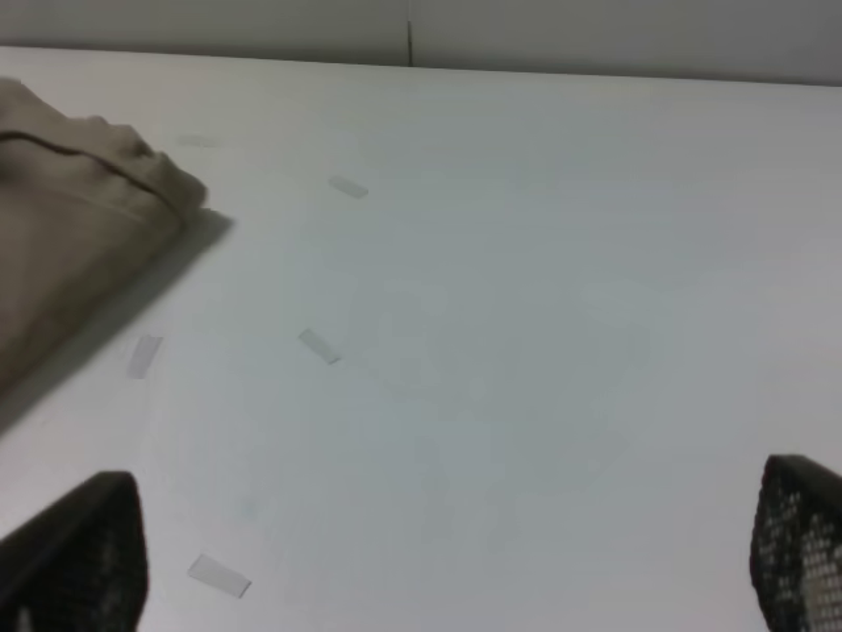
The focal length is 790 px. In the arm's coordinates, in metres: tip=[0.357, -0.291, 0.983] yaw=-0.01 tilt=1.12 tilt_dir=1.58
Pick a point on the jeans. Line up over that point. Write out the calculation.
Jeans: at (73, 217)
Spot straight below the gripper: below the image
Gap right in the image ≈ -0.205 m
Gap up in the image ≈ 0.286 m
Image right, in the arm's axes = (cos(yaw), sin(yaw)) = (cos(-0.01), sin(-0.01)) = (1.000, -0.010)
Image up, in the arm's axes = (-sin(yaw), cos(yaw)) = (0.010, 1.000)
Move = gap right × image right + gap up × image up = -0.205 × (1.000, -0.010) + 0.286 × (0.010, 1.000) = (-0.202, 0.288) m
Goal = tip + move = (0.357, -0.291) + (-0.202, 0.288) = (0.155, -0.003) m
Length of the move = √((-0.202)² + 0.288²) = 0.352 m
Already lined up (within 0.02 m)? 0.352 ≥ 0.02, so no
